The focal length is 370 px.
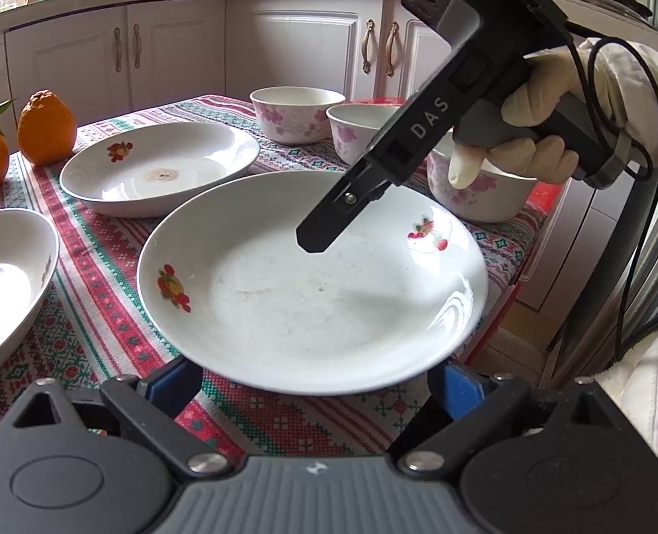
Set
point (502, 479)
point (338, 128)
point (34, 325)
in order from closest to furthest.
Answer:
point (502, 479) < point (34, 325) < point (338, 128)

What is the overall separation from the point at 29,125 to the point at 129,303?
31.5 centimetres

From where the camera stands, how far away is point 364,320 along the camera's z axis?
17.2cm

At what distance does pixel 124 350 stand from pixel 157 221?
0.120 meters

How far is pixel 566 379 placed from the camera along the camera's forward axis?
24.47 inches

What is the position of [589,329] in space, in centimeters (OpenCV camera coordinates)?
(49.4, 11.7, 56.5)

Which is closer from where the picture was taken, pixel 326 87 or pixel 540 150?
pixel 540 150

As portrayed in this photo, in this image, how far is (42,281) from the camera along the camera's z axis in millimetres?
175

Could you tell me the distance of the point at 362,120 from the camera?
38.5 centimetres

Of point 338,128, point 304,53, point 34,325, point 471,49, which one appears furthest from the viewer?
point 304,53

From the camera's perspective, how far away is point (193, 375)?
12.4cm

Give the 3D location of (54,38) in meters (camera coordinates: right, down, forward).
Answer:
(-0.740, -0.626, 0.645)

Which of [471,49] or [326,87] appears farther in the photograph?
[326,87]

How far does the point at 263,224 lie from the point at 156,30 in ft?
3.586

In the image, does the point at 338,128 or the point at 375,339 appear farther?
the point at 338,128

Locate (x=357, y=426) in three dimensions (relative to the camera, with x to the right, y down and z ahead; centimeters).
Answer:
(1.2, 6.7, 14.4)

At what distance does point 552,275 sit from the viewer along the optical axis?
2.641 ft

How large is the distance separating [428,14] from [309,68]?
2.851ft

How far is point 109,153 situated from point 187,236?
0.214 metres

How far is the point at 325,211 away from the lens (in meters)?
0.168

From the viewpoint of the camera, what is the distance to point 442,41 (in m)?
0.704

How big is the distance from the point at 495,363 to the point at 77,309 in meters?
0.963

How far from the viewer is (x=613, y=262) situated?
606mm
